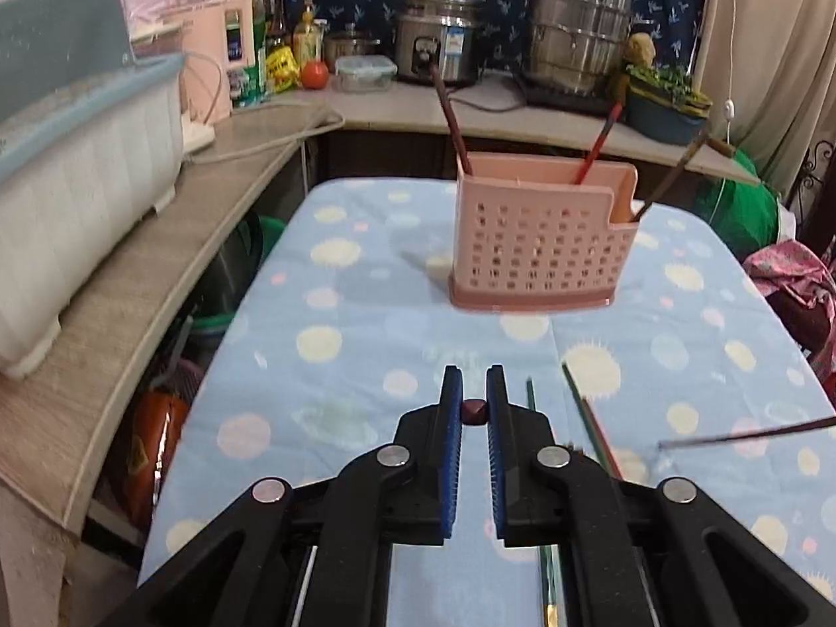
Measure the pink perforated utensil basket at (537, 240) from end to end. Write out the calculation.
Real span ≈ 16.0 cm
Endpoints: (539, 311), (550, 157)
Span in pixels = √((550 - 539)² + (311 - 157)²) = 154 px
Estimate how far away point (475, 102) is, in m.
0.916
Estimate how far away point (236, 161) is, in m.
0.504
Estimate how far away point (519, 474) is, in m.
0.074
